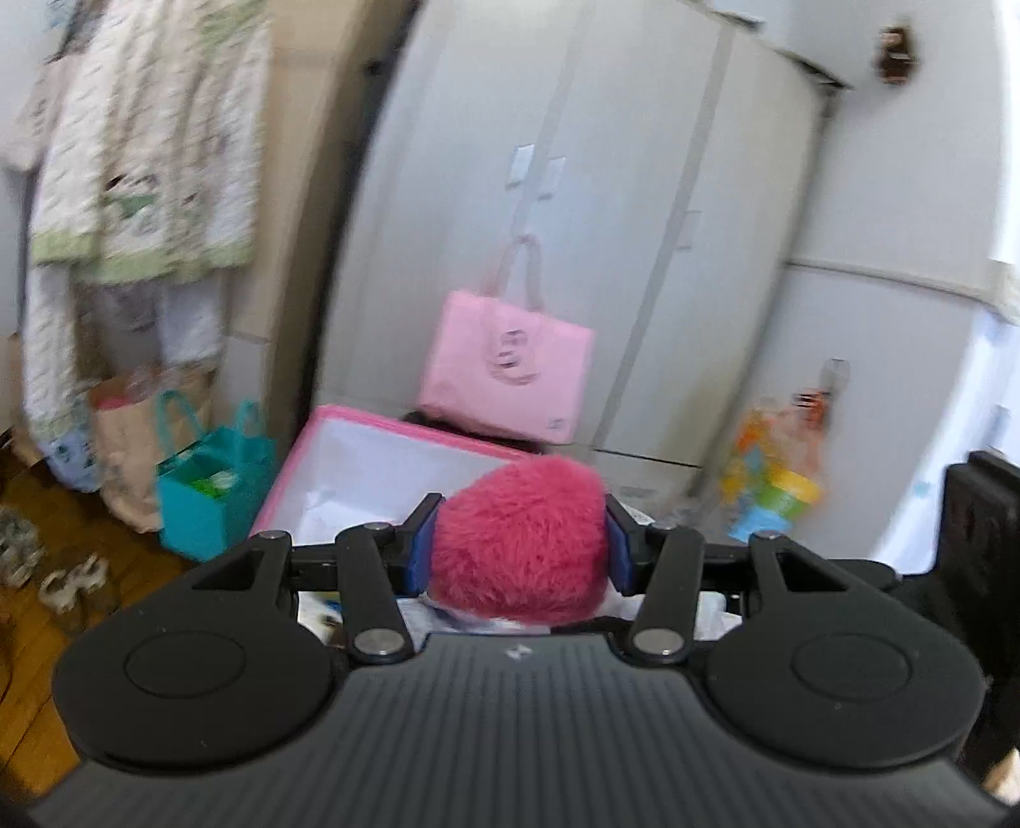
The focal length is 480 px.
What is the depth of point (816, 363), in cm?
95.5
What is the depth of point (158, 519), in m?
0.83
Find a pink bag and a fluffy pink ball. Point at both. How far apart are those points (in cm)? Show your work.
Pink bag: at (508, 372), depth ~ 97.9 cm
Fluffy pink ball: at (518, 547), depth ~ 12.6 cm
Difference across the image ~ 8.7 cm
Depth difference = 97.9 - 12.6 = 85.3 cm
Distance = sqrt(difference across the image**2 + depth difference**2) = sqrt(8.7**2 + 85.3**2) = 85.7 cm
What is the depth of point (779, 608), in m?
0.06
